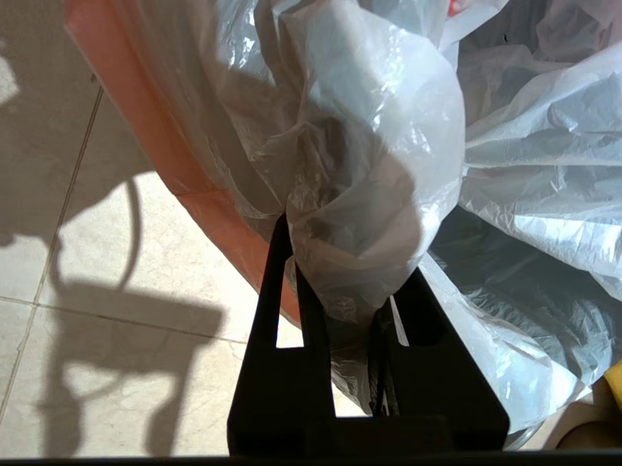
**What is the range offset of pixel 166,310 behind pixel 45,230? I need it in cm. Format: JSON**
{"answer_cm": 5.9}

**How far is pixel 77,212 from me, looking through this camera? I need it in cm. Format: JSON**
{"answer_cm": 33.6}

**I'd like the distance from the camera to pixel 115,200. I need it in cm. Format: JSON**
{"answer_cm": 34.6}

